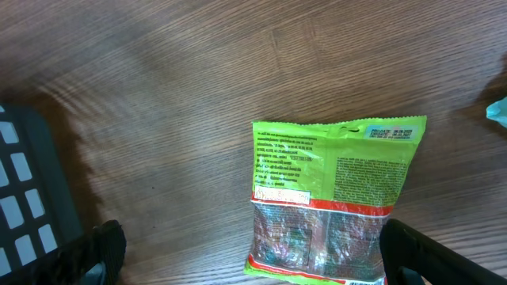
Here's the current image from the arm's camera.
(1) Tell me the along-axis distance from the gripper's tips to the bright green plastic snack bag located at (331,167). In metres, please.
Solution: 0.118 m
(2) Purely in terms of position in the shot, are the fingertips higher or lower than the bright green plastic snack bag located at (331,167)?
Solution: lower
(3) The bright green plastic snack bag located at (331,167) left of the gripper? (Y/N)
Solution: N
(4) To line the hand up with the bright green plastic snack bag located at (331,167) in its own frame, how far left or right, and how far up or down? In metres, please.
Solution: right 0.067 m and down 0.044 m
